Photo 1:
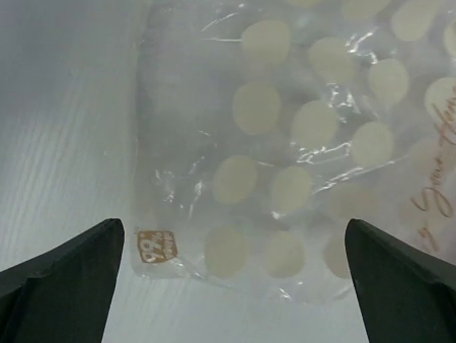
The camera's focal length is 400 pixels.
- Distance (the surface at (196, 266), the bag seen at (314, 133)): 5 inches
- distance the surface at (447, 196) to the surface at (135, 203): 9 inches
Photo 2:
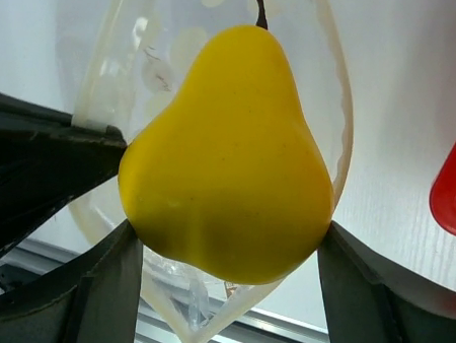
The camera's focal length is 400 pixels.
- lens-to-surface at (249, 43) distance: 5 inches
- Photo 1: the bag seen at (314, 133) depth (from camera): 10 inches
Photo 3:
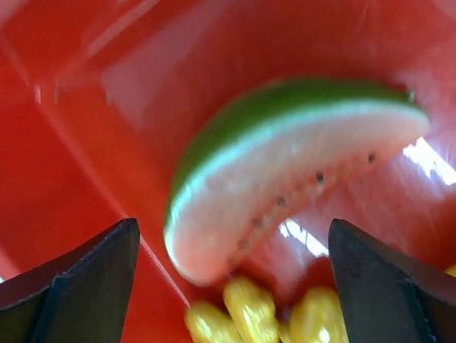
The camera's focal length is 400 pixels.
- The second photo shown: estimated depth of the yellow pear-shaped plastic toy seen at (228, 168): 4 inches
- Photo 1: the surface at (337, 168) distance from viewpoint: 10 inches
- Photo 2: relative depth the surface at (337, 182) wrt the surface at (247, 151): 8 inches
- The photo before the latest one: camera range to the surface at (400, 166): 11 inches
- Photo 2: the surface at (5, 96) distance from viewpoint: 5 inches
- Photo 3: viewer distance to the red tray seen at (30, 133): 8 inches
